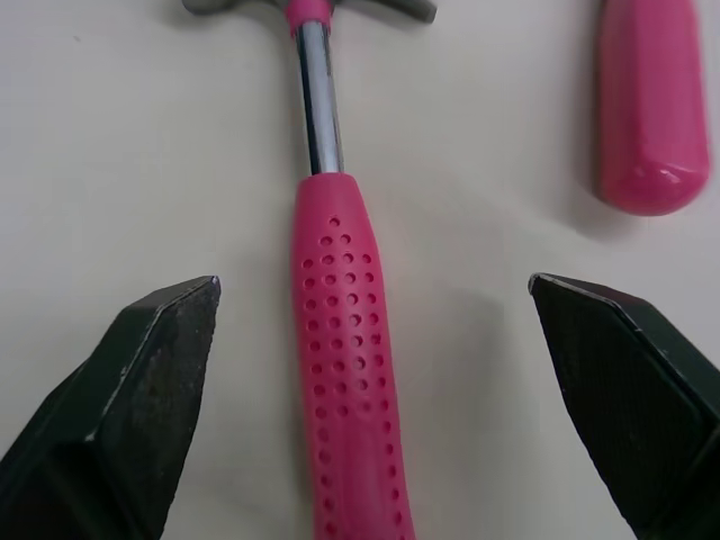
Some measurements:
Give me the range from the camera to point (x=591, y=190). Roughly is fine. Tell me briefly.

From the viewpoint of this photo, point (x=591, y=190) is 4 inches away.

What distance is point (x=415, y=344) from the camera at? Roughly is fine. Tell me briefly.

Seen from the camera, point (x=415, y=344) lies at a depth of 4 inches.

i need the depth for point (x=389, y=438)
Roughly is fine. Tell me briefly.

From the viewpoint of this photo, point (x=389, y=438) is 4 inches away.

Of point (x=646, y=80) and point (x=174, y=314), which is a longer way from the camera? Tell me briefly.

For point (x=646, y=80) versus point (x=174, y=314), the deeper object is point (x=646, y=80).

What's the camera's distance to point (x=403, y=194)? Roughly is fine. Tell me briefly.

The camera is separated from point (x=403, y=194) by 4 inches.

